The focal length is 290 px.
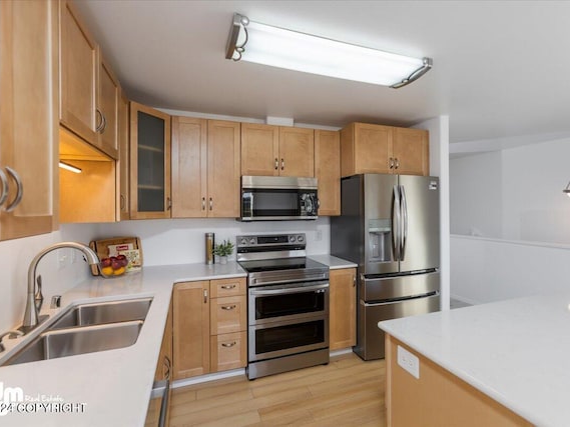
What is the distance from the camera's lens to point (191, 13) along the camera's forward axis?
4.69ft

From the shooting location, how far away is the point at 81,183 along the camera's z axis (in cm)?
183

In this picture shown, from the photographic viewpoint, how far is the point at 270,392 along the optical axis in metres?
2.26

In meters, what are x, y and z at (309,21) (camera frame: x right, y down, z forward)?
(0.12, -0.98, 1.45)

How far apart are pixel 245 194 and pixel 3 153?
1.94 metres

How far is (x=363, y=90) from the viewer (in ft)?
7.50

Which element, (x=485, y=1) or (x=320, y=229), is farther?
(x=320, y=229)

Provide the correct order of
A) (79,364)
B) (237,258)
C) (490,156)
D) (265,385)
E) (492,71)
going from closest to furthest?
(79,364) < (492,71) < (265,385) < (237,258) < (490,156)

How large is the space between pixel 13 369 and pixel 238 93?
2.11m

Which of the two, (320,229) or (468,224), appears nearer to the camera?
(320,229)

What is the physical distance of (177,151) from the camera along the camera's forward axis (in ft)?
8.30

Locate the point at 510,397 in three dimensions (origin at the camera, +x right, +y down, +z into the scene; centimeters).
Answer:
(65, 54, 80)

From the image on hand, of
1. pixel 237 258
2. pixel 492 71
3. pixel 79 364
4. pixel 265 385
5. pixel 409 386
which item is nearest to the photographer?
pixel 79 364

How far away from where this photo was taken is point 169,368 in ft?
6.17

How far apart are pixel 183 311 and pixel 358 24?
89.0 inches

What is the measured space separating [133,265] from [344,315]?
6.40 feet

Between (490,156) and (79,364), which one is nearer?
(79,364)

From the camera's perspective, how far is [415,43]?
162cm

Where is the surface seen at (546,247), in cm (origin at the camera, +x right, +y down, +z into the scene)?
(317, 41, 334)

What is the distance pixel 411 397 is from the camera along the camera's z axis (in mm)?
1229

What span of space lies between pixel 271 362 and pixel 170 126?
2.20m

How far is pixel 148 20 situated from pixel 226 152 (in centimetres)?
126

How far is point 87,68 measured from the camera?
1346mm
